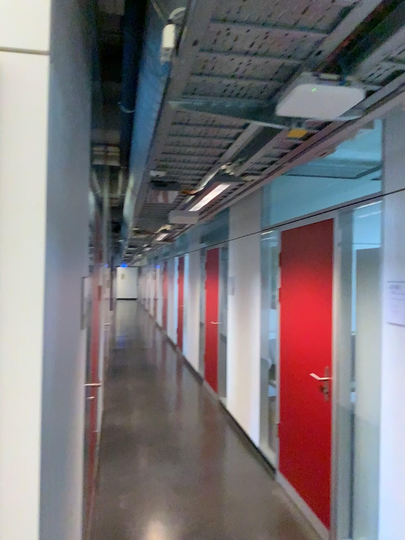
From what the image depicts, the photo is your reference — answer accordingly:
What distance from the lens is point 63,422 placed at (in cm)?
123

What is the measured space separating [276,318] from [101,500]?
1972 millimetres

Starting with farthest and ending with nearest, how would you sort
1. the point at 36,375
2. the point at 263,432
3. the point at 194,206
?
1. the point at 263,432
2. the point at 194,206
3. the point at 36,375

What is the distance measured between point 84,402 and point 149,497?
1101mm

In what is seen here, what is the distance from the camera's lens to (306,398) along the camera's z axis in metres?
3.19

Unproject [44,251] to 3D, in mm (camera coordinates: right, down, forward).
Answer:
(-321, -27, 913)

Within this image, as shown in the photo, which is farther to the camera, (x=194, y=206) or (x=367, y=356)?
(x=194, y=206)

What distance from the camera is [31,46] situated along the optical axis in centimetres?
89

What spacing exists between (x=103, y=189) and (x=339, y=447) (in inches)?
111

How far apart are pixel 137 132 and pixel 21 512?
231 cm

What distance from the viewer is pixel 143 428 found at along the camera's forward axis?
4930mm

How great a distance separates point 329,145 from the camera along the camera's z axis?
209cm

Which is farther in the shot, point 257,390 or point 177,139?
point 257,390

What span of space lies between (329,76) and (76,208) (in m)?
0.89

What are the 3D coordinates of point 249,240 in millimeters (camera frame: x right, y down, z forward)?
(487, -243, 4617)

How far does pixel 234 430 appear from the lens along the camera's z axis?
5.00 m

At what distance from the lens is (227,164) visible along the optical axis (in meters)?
2.43

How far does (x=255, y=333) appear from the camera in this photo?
173 inches

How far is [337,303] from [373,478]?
1.00 meters

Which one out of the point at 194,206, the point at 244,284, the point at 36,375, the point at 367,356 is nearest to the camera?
the point at 36,375

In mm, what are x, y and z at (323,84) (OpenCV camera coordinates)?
(366, -543, 1354)

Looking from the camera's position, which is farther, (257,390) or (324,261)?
(257,390)

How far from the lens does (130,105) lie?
2832 millimetres
